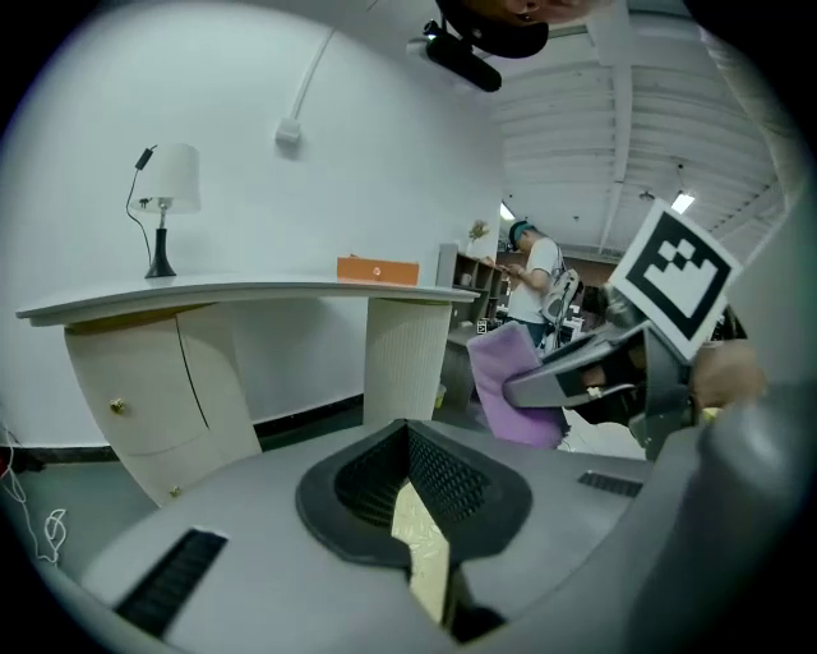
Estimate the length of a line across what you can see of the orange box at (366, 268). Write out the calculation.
Real size: about 23.3 cm
Opposite edges: (338, 266), (418, 274)
Size in pixels = sqrt((418 - 338)^2 + (274 - 266)^2) = 80 px
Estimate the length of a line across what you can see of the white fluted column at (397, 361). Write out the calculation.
Real size: about 24.9 cm
Opposite edges: (365, 360), (440, 364)
Size in pixels = sqrt((440 - 365)^2 + (364 - 360)^2) = 75 px
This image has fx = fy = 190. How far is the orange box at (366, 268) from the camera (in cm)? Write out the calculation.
Depth = focal length * real size / size in pixels = 190 * 23.3 / 80 = 55.3 cm
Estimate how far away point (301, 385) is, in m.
0.844
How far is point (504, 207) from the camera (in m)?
2.554
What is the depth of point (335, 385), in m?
0.969
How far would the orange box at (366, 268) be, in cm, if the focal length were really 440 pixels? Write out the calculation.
Depth = focal length * real size / size in pixels = 440 * 23.3 / 80 = 128.2 cm
